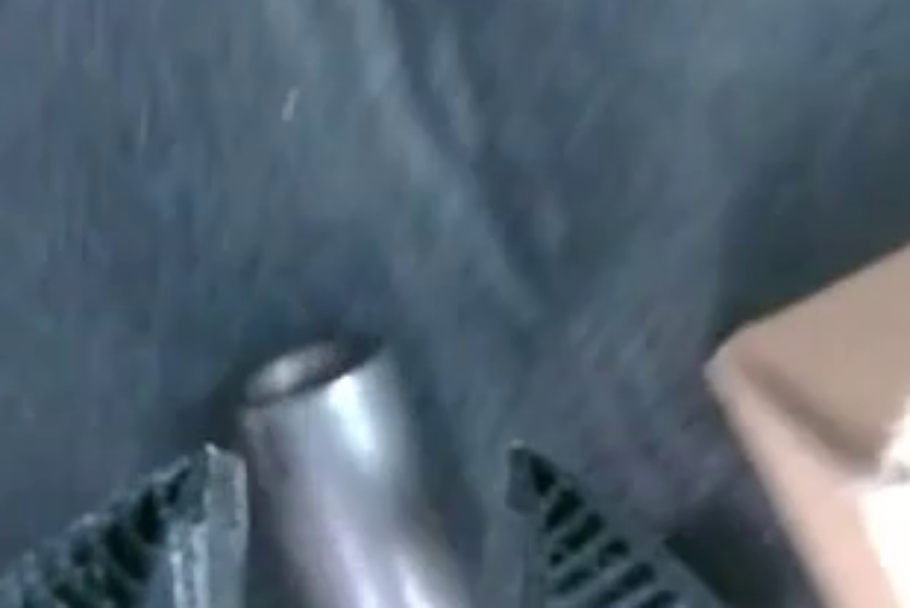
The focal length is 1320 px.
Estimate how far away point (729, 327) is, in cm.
14.4
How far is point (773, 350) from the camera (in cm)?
13.6
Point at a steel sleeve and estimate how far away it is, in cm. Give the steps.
Position in the image: (362, 565)
Edge pixels: (283, 558), (433, 508)
Size in the image = sqrt((433 - 283)**2 + (558 - 508)**2) = 158 px
Real size ~ 1.6 cm
Distance = focal length * real size / size in the image = 1320 * 1.6 / 158 = 13.4 cm
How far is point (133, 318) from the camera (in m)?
0.139
